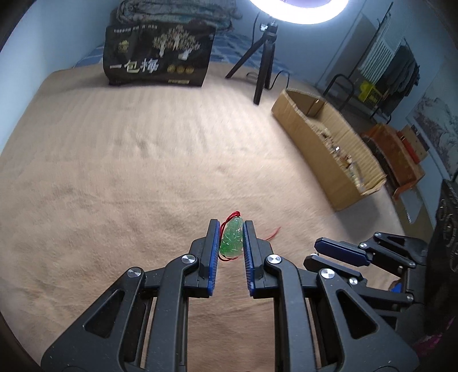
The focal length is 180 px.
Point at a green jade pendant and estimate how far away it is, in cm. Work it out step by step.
Position in the image: (232, 241)
Edges: (230, 260), (231, 213)
Apparent span = √((231 − 230)² + (260 − 213)²) = 47 px
Physical span ≈ 3.2 cm
Depth = focal length × physical span / apparent span = 180 × 3.2 / 47 = 12.3 cm
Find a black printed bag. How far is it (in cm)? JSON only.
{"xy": [157, 57], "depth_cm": 27.1}
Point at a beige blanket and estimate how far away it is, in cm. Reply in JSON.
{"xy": [143, 177], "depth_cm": 19.5}
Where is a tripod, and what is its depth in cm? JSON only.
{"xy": [263, 69], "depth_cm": 33.6}
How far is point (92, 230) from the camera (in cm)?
14.2
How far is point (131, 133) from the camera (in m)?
0.226
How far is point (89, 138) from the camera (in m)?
0.198
